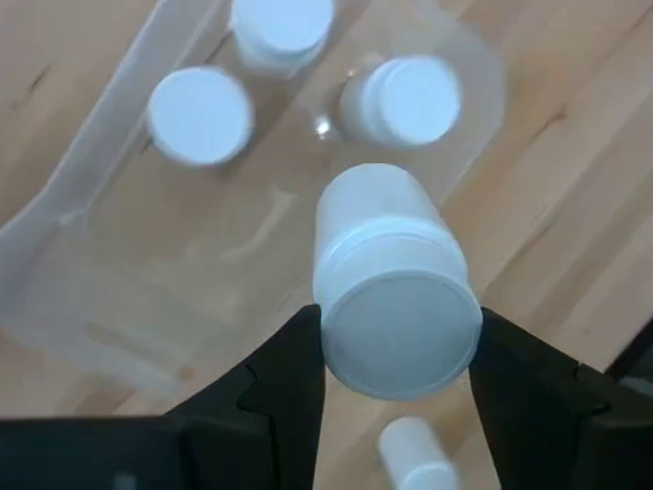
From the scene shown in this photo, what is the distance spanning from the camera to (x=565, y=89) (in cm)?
27.2

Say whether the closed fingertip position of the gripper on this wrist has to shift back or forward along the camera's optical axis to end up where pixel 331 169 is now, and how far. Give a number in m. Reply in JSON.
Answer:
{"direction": "forward", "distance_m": 0.153}

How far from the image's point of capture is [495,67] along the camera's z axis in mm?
261

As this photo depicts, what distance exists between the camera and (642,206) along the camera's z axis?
304 mm

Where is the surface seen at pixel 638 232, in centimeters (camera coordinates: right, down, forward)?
(23.1, -1.0, 31.0)

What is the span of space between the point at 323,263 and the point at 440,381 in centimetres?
3.9

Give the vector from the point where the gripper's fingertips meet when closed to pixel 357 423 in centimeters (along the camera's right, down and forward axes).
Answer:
(0.5, 10.8, 20.5)

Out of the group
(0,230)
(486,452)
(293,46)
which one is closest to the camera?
(293,46)

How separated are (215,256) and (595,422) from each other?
232mm

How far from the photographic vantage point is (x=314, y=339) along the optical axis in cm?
8.8

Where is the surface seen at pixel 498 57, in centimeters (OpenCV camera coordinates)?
(10.4, -11.3, 26.0)

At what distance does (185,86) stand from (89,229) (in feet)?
0.396

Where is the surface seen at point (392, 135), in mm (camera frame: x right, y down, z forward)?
(29, -47, 189)

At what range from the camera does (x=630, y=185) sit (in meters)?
0.298

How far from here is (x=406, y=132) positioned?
0.614 feet

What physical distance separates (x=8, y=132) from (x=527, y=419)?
26.2 cm

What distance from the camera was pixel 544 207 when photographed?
29.1cm

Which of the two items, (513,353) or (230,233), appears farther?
(230,233)

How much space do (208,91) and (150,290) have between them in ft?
0.451

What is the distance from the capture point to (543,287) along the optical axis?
0.308m

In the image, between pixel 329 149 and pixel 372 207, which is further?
pixel 329 149

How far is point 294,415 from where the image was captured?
0.242 ft

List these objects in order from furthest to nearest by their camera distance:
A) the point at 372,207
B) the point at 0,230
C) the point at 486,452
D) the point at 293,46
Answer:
the point at 486,452, the point at 0,230, the point at 293,46, the point at 372,207

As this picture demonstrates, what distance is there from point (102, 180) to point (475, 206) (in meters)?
0.220

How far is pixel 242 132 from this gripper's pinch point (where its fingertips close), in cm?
10.5

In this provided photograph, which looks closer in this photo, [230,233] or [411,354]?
[411,354]

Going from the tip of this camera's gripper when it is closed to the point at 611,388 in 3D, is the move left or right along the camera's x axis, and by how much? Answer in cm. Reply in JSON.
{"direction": "right", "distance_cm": 2.5}
